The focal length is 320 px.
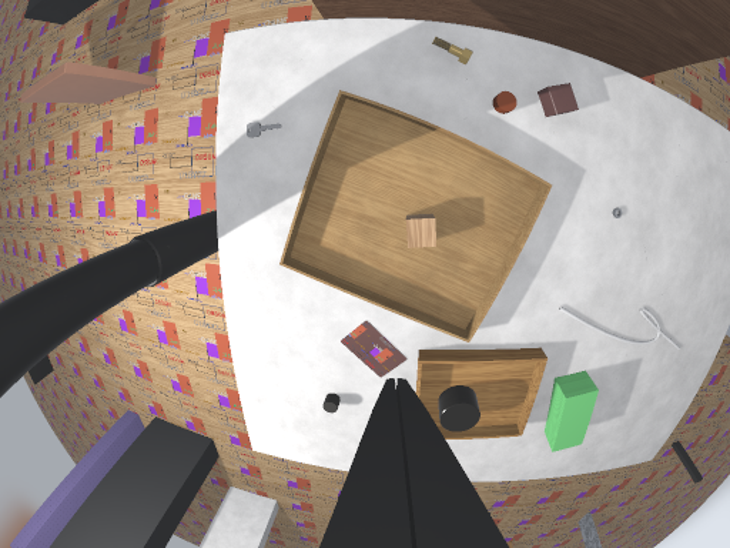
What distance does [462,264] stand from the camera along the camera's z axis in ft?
1.260

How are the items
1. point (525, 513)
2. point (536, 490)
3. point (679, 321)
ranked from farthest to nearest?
1. point (525, 513)
2. point (536, 490)
3. point (679, 321)

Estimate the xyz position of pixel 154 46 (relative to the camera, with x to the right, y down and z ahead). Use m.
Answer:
(-0.877, -0.948, 0.864)

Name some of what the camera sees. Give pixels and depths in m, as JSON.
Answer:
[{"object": "cube", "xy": [421, 230], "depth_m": 0.345}, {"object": "bolt", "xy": [454, 50], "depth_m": 0.288}, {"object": "tray", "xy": [394, 184], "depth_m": 0.363}, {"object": "key", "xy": [258, 129], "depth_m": 0.359}, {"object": "cylinder", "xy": [458, 408], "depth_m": 0.409}, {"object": "card", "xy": [374, 348], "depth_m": 0.445}]

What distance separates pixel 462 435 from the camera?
45.4cm

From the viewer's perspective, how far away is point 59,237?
126.5 cm

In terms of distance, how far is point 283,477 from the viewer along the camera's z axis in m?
1.584

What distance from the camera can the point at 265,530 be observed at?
58.50 inches

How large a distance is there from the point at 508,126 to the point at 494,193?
0.085m

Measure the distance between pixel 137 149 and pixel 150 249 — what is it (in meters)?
1.003

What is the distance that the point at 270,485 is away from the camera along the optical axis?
1650mm

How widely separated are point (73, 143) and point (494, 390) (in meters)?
2.035

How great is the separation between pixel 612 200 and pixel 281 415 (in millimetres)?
635

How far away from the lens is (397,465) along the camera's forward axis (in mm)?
73

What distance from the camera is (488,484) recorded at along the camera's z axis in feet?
4.580

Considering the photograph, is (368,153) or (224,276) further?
(224,276)

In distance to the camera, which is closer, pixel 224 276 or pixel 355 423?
pixel 224 276

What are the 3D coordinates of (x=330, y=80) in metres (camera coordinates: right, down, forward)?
(-0.042, -0.234, 0.332)
